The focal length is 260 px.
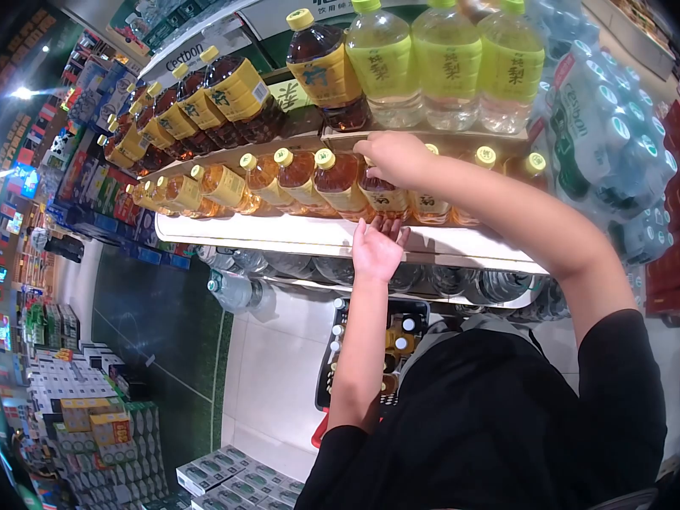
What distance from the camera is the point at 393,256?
1.482 feet

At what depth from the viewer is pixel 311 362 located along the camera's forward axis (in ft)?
5.120

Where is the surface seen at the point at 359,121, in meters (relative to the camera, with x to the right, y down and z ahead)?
(0.032, -0.216, 0.383)

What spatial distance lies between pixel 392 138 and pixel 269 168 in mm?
274

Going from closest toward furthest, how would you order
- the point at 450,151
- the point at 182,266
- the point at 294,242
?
the point at 450,151
the point at 294,242
the point at 182,266

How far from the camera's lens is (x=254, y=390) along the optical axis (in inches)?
64.44

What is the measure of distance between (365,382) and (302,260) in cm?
61.0

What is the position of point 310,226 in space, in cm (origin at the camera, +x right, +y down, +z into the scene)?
(-7.1, -7.0, 63.2)

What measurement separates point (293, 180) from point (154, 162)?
18.69 inches

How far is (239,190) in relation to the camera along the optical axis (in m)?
0.614

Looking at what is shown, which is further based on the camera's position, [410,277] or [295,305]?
[295,305]

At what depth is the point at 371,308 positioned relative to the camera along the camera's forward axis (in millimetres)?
420

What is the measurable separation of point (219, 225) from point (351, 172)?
19.83 inches

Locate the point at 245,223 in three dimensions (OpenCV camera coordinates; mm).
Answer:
(-266, -89, 704)

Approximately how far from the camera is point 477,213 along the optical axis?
26.1 cm

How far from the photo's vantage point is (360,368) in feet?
1.304

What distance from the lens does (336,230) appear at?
0.604m

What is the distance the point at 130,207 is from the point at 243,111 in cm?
188.8

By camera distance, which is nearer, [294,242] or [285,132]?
[285,132]

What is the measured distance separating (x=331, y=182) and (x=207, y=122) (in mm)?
269

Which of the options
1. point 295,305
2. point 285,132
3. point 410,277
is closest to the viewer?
point 285,132

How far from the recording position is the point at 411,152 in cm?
29.2

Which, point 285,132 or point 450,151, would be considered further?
point 285,132
